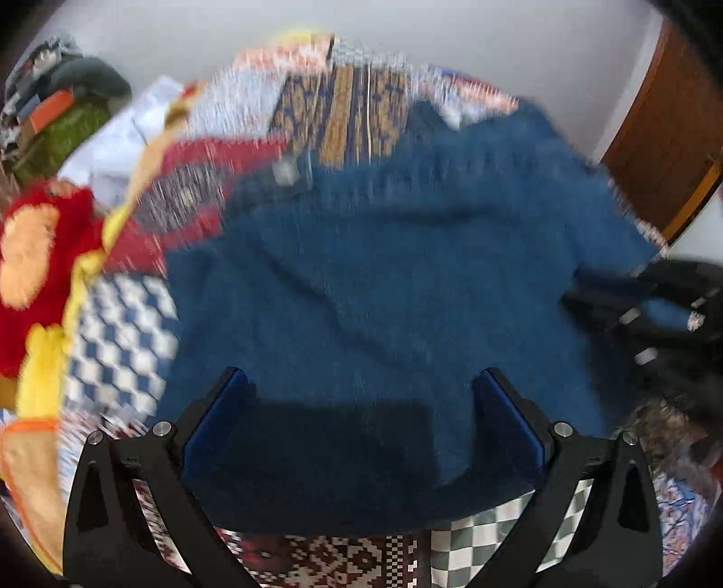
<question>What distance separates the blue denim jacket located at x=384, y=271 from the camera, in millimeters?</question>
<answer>I'd estimate 151 mm.</answer>
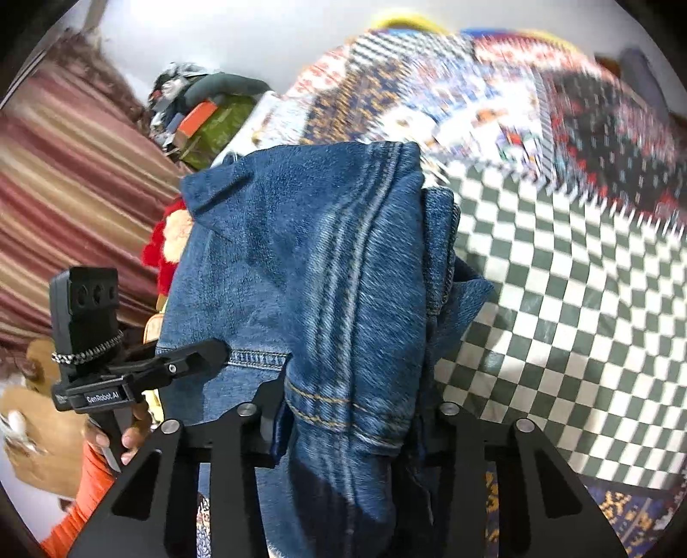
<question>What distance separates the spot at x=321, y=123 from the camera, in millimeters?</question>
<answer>I'd estimate 389 mm.</answer>
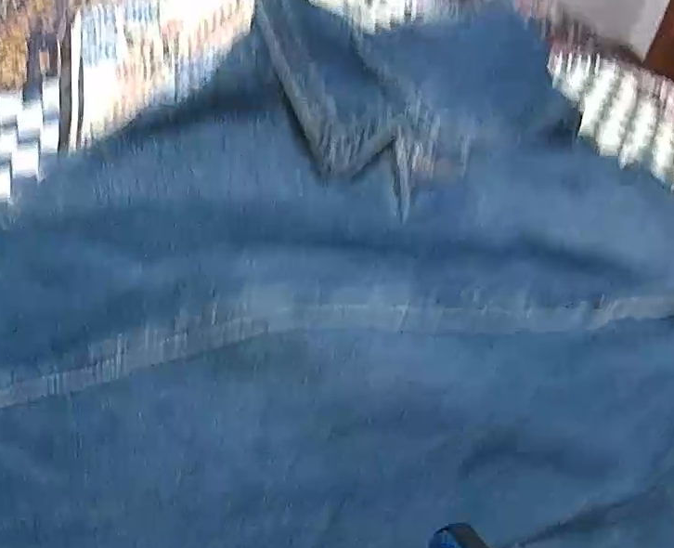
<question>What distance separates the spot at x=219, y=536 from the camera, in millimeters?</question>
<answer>I'd estimate 146 mm.</answer>
